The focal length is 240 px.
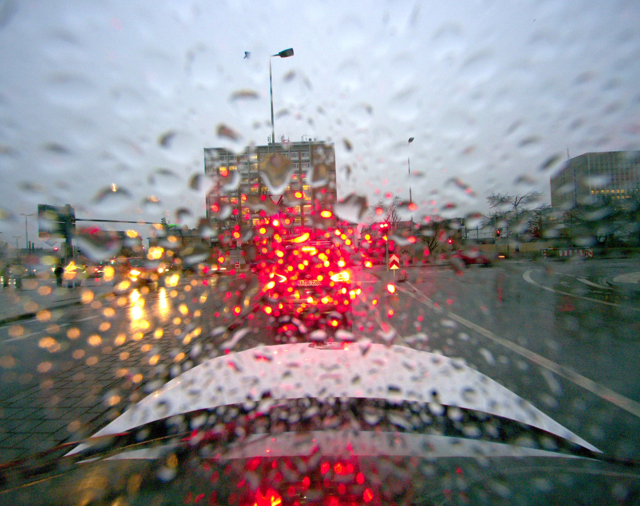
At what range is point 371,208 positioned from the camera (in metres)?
15.6

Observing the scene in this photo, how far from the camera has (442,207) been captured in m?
11.7

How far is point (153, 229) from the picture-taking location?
52.5m

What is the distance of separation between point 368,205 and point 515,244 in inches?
2208

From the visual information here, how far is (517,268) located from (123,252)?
7836cm

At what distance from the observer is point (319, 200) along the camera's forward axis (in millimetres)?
13015

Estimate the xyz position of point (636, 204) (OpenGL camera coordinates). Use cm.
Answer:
(7021, 1050, -5383)

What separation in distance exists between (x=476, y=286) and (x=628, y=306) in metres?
3.98

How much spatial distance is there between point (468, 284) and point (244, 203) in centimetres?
1116

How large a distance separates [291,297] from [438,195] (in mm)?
9899

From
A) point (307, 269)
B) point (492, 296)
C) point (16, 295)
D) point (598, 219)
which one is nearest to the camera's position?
point (307, 269)

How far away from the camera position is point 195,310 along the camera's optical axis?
669cm

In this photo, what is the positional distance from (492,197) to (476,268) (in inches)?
1499

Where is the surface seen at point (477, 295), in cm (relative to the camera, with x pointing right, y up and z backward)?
(511, -143, -797)

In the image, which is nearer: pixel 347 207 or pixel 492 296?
pixel 492 296

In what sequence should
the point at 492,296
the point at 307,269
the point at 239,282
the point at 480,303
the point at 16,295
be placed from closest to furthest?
1. the point at 307,269
2. the point at 480,303
3. the point at 492,296
4. the point at 16,295
5. the point at 239,282

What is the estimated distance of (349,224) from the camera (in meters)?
16.0

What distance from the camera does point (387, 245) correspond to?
12.5m

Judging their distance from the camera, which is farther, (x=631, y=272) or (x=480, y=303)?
(x=631, y=272)

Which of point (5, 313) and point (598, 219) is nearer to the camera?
point (5, 313)

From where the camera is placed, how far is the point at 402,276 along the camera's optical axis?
12.3m

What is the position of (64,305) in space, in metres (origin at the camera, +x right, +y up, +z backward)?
(-9.71, -2.00, -8.94)

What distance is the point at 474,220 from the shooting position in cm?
7052
